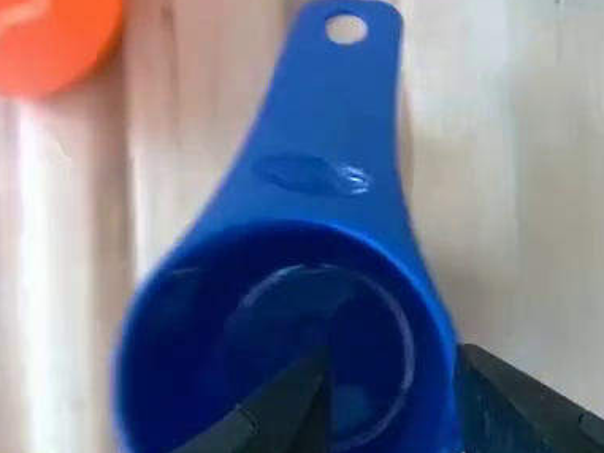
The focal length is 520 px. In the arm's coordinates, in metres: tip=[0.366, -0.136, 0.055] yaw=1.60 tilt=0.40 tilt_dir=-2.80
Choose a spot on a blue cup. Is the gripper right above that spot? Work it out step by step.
Blue cup: pixel (292, 276)
Going straight down, the gripper lands at: (408, 348)
Error right in the image ≈ -0.035 m
Error up in the image ≈ 0.022 m
Image right, in the arm's axes = (cos(yaw), sin(yaw)) = (cos(1.60), sin(1.60)) = (-0.029, 1.000)
Image up, in the arm's axes = (-sin(yaw), cos(yaw)) = (-1.000, -0.029)
Move = error right × image right + error up × image up = -0.035 × (-0.029, 1.000) + 0.022 × (-1.000, -0.029) = (-0.021, -0.036) m
Goal = tip + move = (0.366, -0.136) + (-0.021, -0.036) = (0.345, -0.172) m
Length of the move = √((-0.021)² + (-0.036)²) = 0.042 m
Lined up (within 0.02 m)? 0.042 ≥ 0.02, so no
